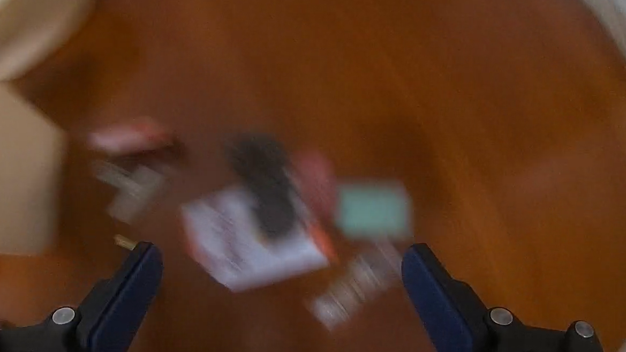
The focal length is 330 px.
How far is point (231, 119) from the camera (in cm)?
40.8
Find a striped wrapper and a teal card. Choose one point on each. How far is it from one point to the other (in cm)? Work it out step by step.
Striped wrapper: at (354, 289), depth ≈ 33.7 cm
Teal card: at (373, 211), depth ≈ 36.2 cm
Offset across the image ≈ 8.7 cm
Depth offset = 36.2 - 33.7 = 2.5 cm
Straight-line distance = √(offset across the image² + depth offset²) = √(8.7² + 2.5²) = 9.1 cm
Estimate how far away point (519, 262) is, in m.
0.328
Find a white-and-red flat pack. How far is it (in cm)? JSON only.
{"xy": [242, 246], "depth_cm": 35.5}
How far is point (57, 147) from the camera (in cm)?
40.9
